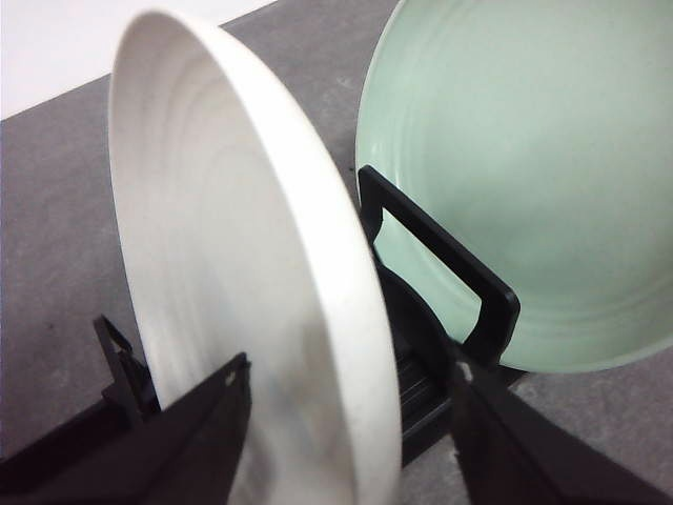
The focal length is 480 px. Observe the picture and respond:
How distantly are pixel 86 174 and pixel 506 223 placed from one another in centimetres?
35.0

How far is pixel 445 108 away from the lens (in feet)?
0.857

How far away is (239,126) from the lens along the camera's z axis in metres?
0.159

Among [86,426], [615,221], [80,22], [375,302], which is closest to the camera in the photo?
[375,302]

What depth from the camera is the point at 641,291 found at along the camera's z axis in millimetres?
195

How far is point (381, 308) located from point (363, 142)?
0.207 metres

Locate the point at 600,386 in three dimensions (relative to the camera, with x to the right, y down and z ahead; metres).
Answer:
(0.127, 0.068, 0.244)

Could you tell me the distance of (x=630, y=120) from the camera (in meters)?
0.197

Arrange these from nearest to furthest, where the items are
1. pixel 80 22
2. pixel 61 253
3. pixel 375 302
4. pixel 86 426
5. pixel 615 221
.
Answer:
pixel 375 302 → pixel 615 221 → pixel 86 426 → pixel 61 253 → pixel 80 22

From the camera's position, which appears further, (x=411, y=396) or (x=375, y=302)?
(x=411, y=396)

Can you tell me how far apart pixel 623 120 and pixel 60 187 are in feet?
1.345

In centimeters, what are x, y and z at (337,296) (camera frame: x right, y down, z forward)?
(-0.2, 0.8, 8.8)

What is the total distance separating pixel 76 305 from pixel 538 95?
305 mm

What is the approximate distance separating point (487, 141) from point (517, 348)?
105mm

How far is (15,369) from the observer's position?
295 mm

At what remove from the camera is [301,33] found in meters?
0.490

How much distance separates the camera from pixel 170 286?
0.244 m

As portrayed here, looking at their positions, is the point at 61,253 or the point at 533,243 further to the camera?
the point at 61,253

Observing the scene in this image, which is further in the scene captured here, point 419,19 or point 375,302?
point 419,19

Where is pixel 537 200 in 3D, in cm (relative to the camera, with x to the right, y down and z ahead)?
(8.9, -2.4, 22.8)

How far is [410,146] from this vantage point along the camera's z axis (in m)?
0.274

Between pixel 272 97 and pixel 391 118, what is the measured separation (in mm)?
189

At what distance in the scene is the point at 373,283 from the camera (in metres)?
0.094
